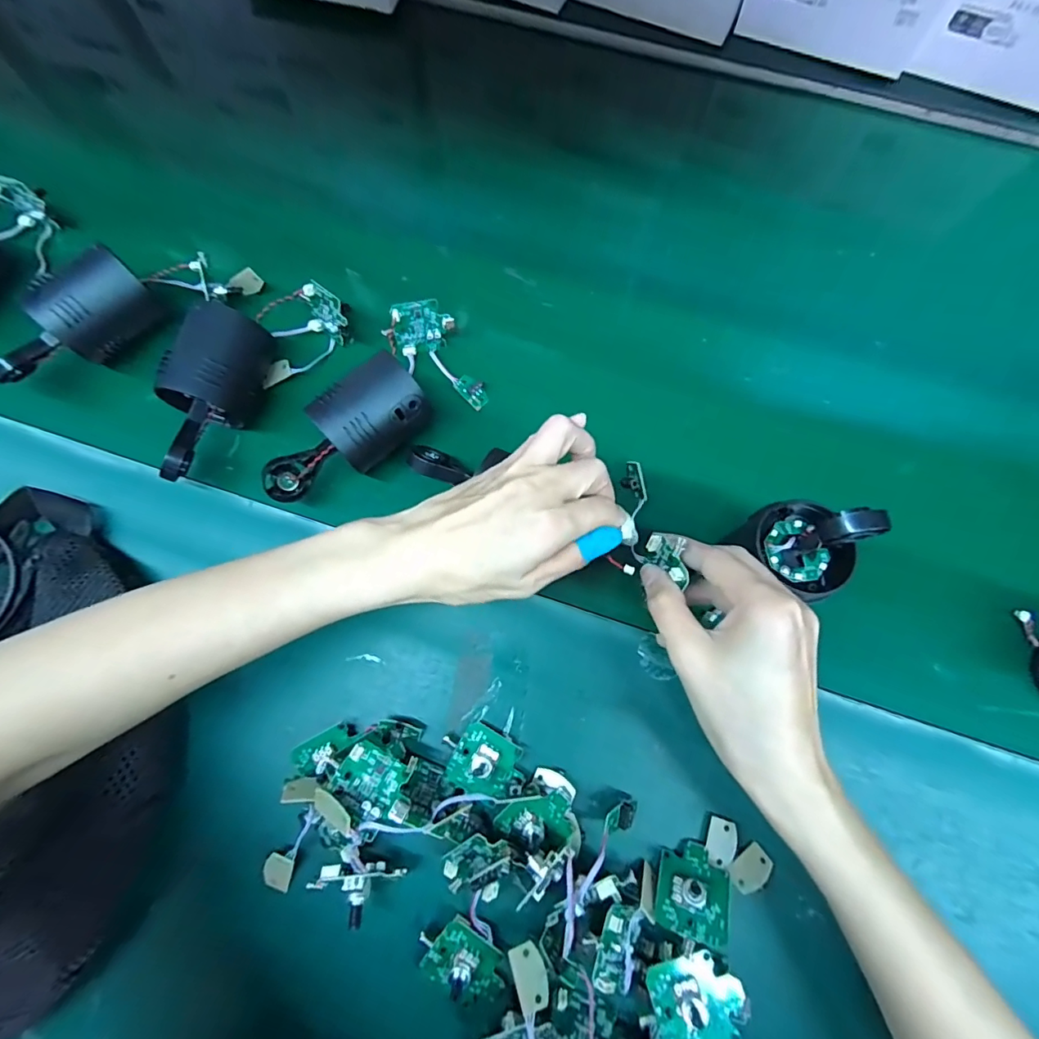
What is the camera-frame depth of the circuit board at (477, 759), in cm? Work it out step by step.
Edge pixels: (493, 727), (464, 793)
Physical span across the line of sight ~ 4.2 cm
Apparent span = sqrt((493 - 464)**2 + (793 - 727)**2) = 72 px
Focal length ~ 480 px
Depth = focal length * physical span / apparent span = 480 * 4.2 / 72 = 28.0 cm
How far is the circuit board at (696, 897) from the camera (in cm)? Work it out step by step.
Edge pixels: (693, 840), (694, 942)
Physical span across the line of sight ~ 5.5 cm
Apparent span = sqrt((694 - 693)**2 + (942 - 840)**2) = 102 px
Depth = focal length * physical span / apparent span = 480 * 5.5 / 102 = 25.9 cm
